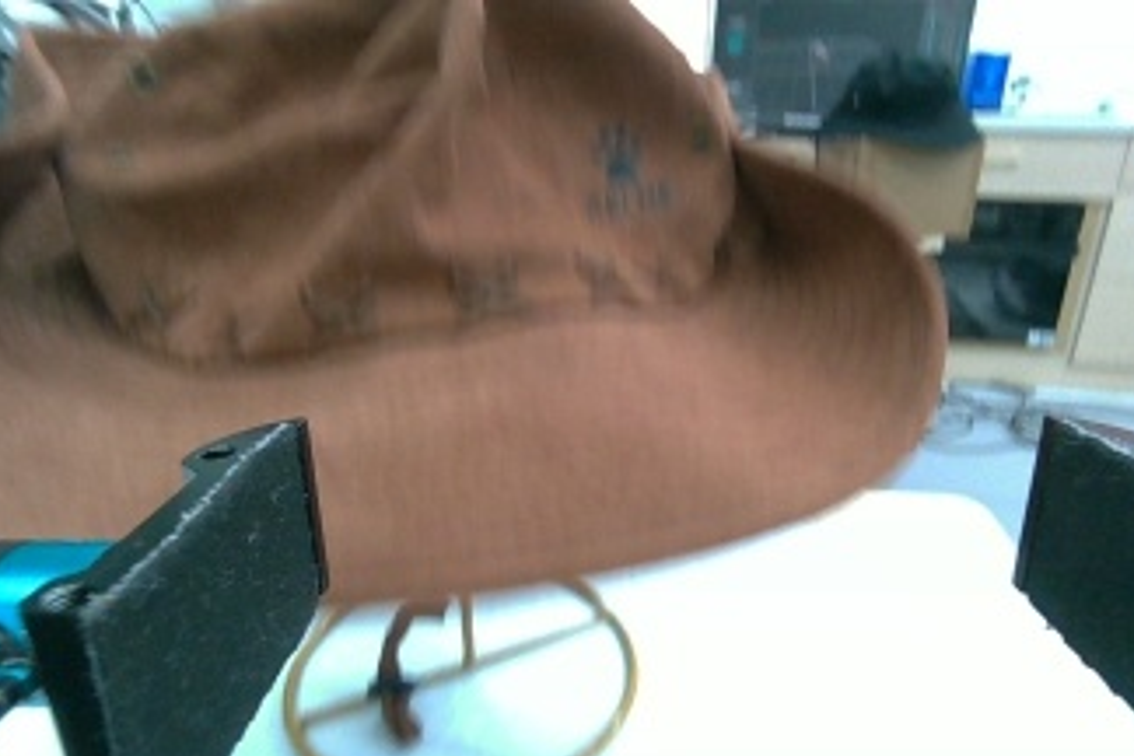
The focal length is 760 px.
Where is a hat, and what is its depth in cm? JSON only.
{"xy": [901, 106], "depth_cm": 134.8}
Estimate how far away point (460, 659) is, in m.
0.36
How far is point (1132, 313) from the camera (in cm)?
232.6
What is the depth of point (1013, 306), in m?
2.45
